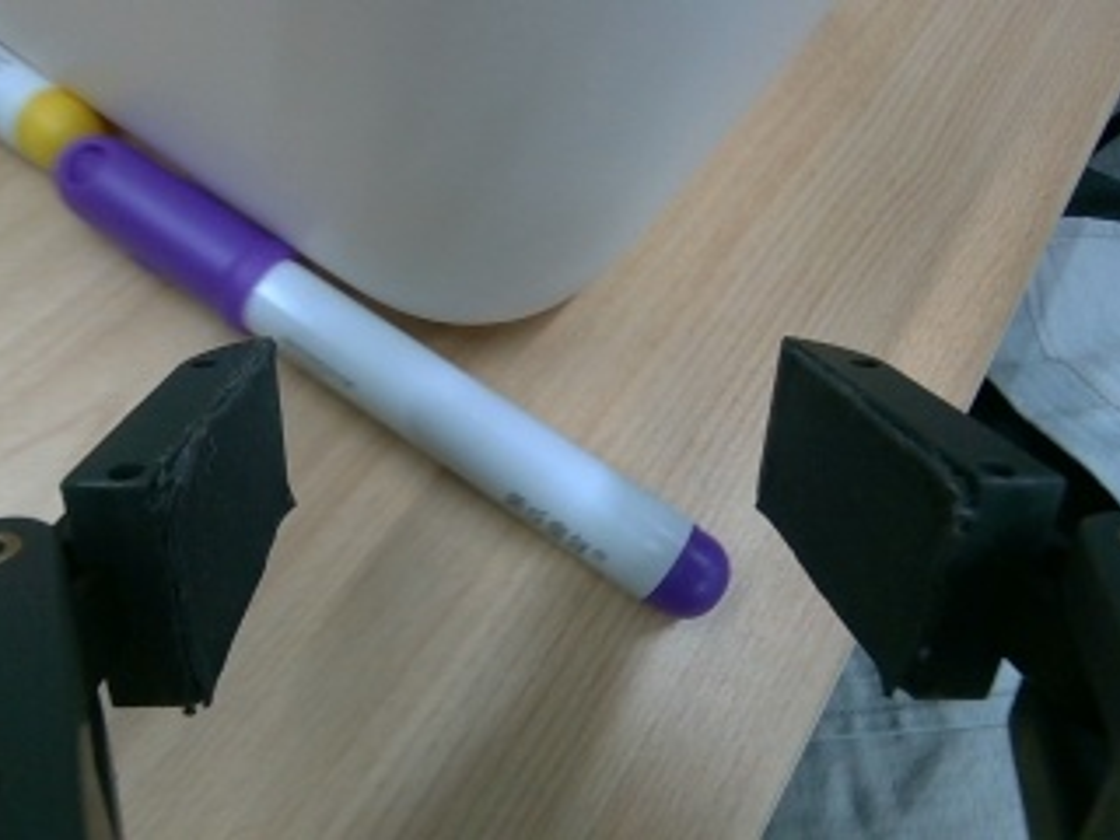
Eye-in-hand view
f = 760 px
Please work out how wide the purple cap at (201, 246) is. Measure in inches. 0.6in
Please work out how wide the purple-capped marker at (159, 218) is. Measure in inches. 0.6in
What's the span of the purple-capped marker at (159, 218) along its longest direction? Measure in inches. 5.3in
